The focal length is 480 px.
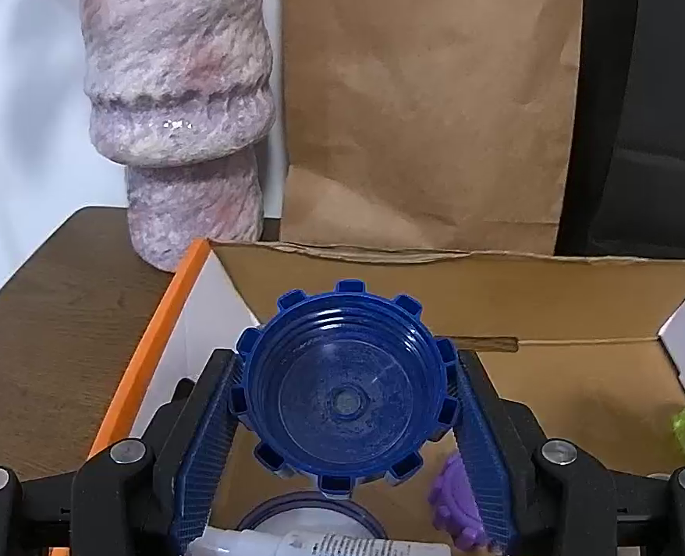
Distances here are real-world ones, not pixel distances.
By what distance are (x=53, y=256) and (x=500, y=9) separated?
38.6 cm

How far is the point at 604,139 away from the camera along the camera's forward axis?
0.837ft

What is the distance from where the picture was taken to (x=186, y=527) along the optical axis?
2.81 inches

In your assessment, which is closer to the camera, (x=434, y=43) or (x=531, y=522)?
(x=531, y=522)

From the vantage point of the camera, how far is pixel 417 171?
0.313 metres

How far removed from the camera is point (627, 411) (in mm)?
244

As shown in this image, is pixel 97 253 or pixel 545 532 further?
pixel 97 253

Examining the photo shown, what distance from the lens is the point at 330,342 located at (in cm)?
12.2

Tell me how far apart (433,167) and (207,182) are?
15.1 cm

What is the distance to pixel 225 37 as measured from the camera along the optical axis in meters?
0.246

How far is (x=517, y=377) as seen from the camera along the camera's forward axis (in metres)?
0.270

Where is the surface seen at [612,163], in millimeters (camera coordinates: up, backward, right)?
(66, -251, 162)

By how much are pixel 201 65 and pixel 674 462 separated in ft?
1.152

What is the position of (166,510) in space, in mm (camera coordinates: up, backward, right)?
(-39, -69, -29)

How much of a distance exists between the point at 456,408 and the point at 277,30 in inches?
11.79

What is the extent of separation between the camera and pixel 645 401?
247mm

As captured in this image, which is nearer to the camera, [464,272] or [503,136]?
[464,272]

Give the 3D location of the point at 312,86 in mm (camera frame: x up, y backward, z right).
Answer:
(130, -308, -21)

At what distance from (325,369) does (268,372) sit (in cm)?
1.5

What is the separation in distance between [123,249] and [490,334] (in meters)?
0.286

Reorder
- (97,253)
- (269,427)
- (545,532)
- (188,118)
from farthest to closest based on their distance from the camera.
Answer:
(97,253), (188,118), (269,427), (545,532)

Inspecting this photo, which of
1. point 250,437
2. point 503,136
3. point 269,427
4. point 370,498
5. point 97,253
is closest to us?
point 269,427

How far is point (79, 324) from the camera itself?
293 mm
